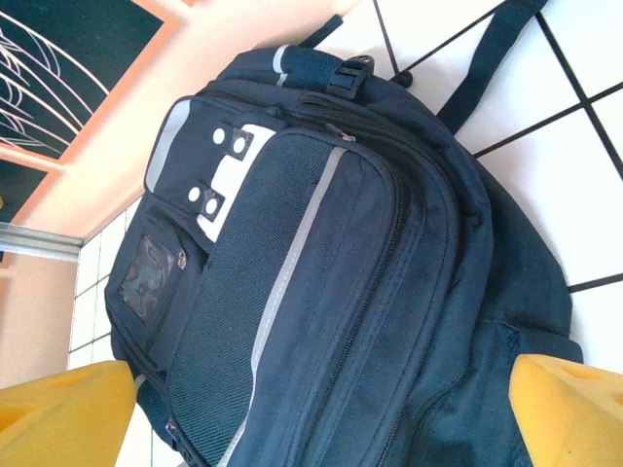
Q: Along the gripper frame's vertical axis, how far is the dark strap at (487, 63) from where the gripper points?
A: It's 63 mm up in the gripper's frame.
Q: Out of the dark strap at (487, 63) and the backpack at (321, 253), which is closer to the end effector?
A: The backpack is the closer one.
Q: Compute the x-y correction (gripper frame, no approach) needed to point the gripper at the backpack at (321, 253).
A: You'd move 4 mm right and 35 mm down.
